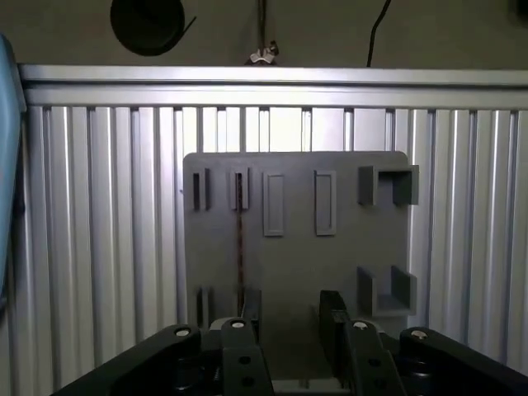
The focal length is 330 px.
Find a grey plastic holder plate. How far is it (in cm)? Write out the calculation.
Pixel: (325, 214)
Endpoints: (300, 152), (302, 377)
Size in pixels = sqrt((302 - 300)^2 + (377 - 152)^2) = 225 px
Real size: about 21.4 cm
Depth = focal length * real size / size in pixels = 330 * 21.4 / 225 = 31.4 cm
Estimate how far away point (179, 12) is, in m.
1.054
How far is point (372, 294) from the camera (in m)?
0.269
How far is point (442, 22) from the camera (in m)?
1.088
